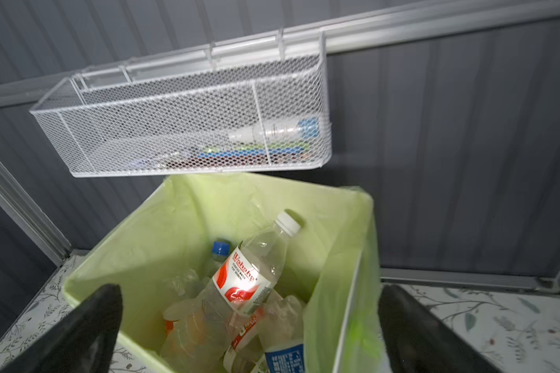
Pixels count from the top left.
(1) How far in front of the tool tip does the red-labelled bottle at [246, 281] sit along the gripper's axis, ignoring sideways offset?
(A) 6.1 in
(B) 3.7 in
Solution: A
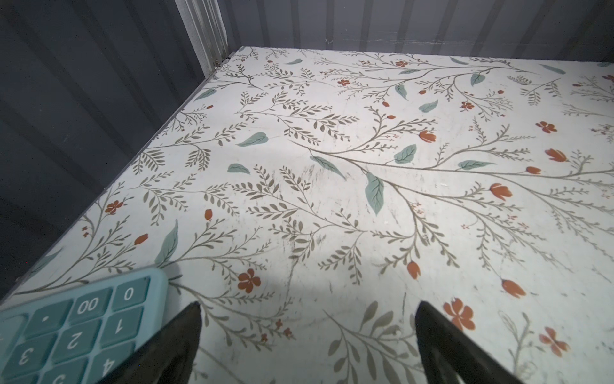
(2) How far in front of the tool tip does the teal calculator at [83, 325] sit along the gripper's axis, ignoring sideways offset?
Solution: 0.5 in
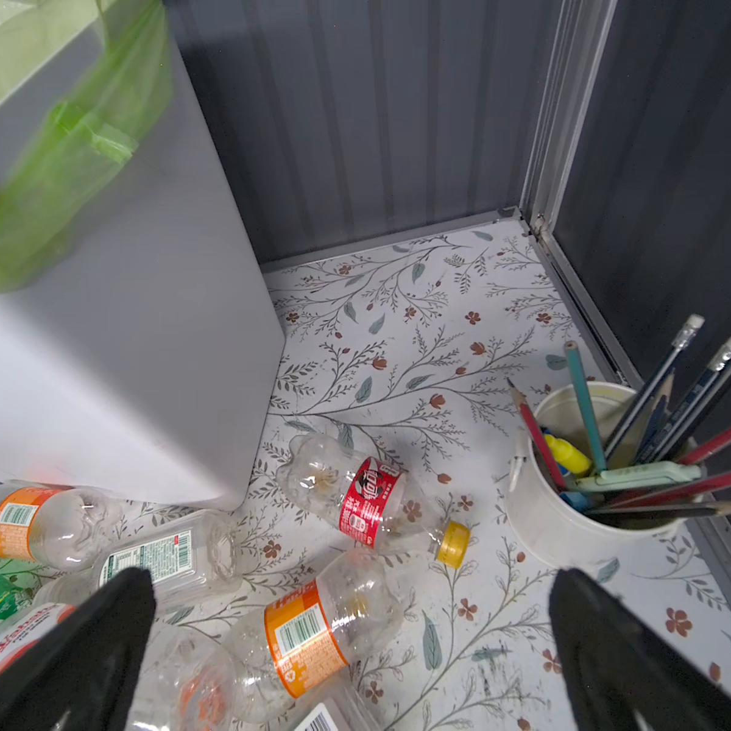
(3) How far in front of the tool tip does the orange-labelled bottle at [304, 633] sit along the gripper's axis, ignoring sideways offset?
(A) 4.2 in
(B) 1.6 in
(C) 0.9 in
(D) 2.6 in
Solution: A
